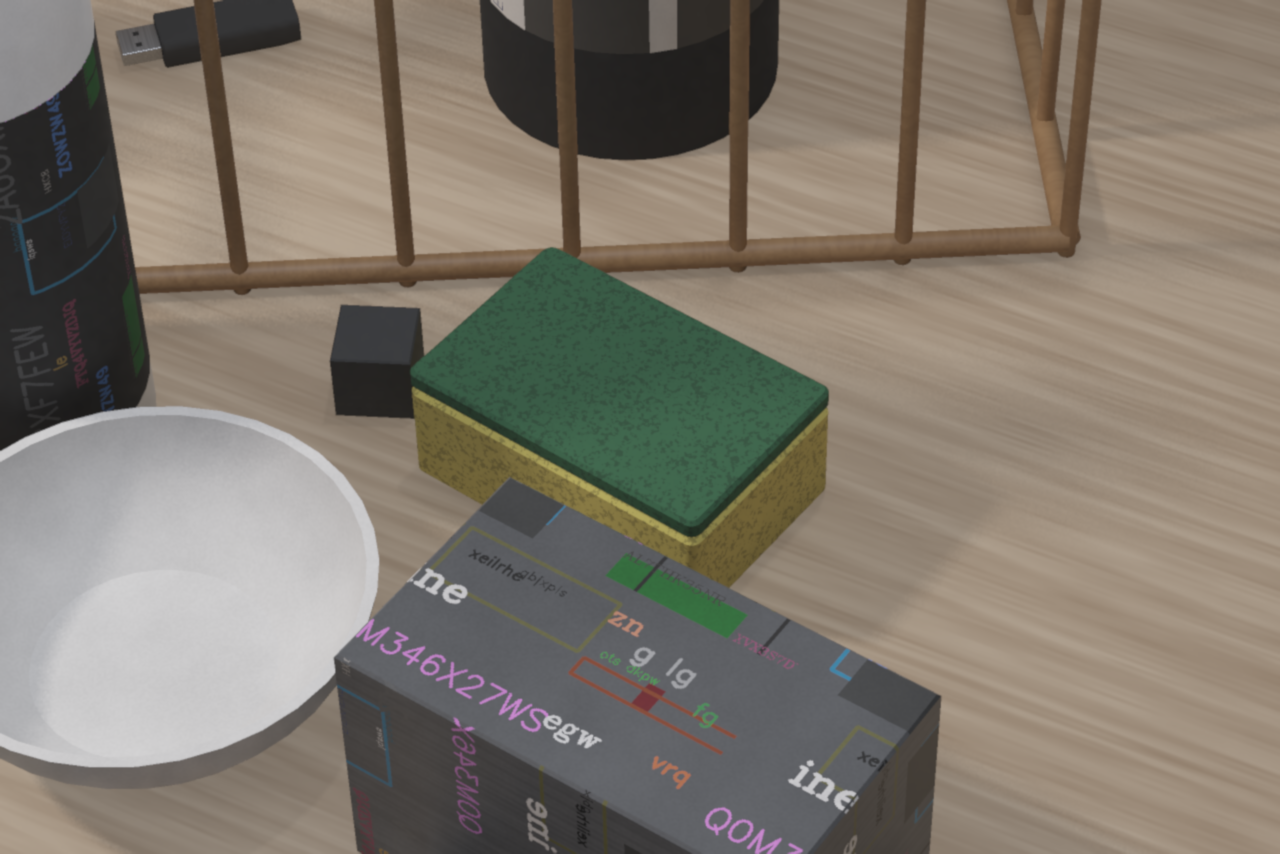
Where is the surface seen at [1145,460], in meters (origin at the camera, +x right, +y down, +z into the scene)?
(0.134, 0.009, 0.906)

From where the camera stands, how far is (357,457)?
2.989ft

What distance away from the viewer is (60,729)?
84.3 centimetres

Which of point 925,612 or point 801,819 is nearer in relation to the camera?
point 801,819

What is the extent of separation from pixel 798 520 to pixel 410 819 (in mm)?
152

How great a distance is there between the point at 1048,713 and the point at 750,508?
0.09 metres

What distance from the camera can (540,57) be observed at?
97.4 centimetres

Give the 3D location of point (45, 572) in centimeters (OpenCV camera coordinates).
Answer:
(-15.1, 3.7, 87.1)

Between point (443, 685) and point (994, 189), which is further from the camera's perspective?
point (994, 189)

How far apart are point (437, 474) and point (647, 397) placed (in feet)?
0.21

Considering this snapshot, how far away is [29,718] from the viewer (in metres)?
0.84

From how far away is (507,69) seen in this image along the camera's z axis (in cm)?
99.0

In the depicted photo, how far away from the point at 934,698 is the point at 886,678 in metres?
0.01

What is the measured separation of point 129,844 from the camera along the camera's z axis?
823 mm

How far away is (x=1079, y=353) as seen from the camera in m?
0.93

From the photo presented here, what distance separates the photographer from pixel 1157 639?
2.831 ft

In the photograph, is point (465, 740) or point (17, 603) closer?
point (465, 740)
